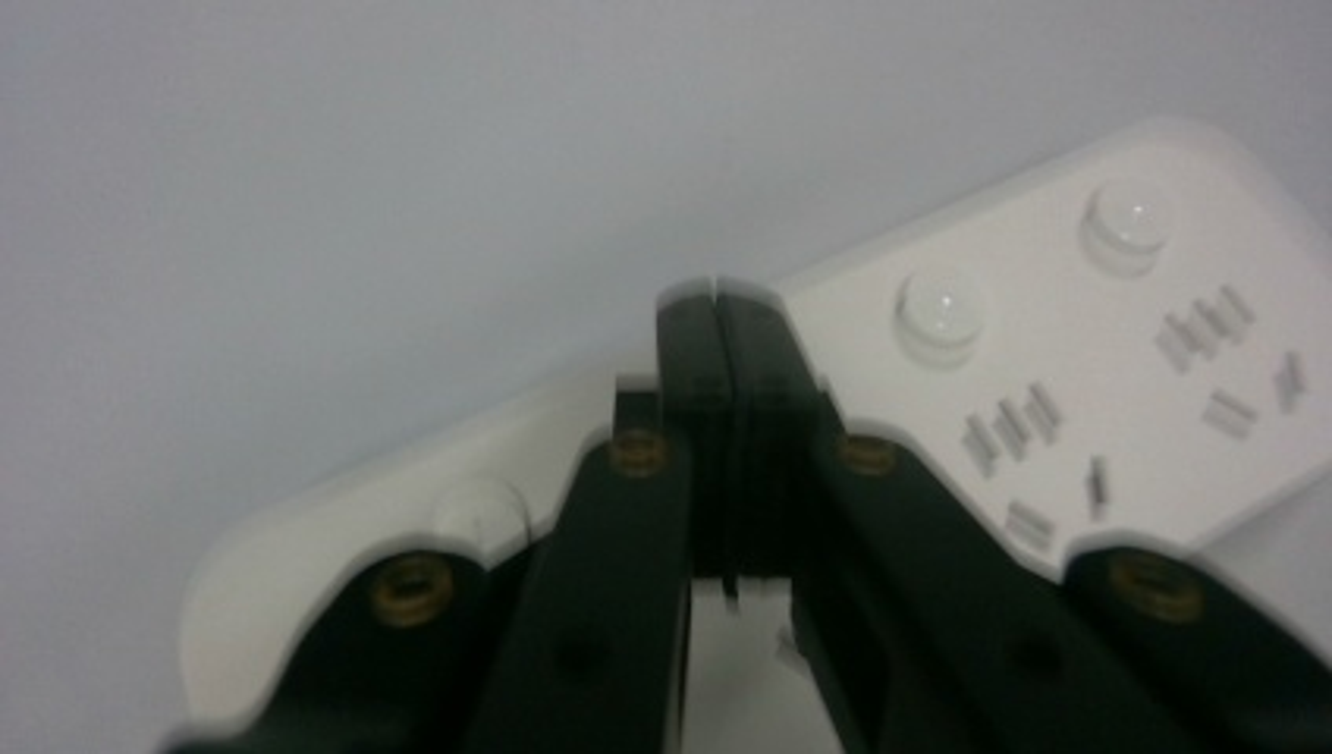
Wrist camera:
Prompt: the round button at (1129,212), width
In centimeters, please.
Response: 1.5

Prompt: camera to the round button at (1129,212) distance pls
In centimeters, please.
Response: 12.5

